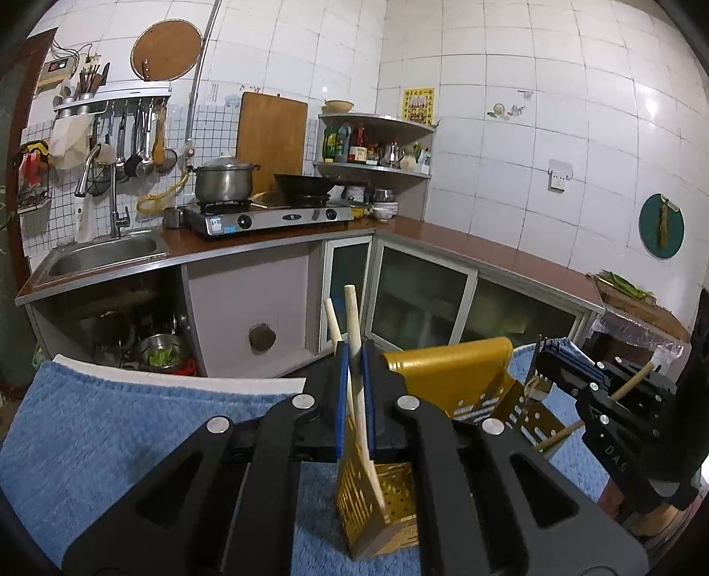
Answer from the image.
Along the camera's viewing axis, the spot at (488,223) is 1474 mm out.
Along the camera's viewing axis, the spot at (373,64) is 1614 mm out.
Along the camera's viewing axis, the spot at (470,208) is 1526 mm out.
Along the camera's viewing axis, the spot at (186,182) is 1079 mm out.
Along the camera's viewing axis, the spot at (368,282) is 1441 mm out.
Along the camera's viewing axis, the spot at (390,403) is 82 mm out.
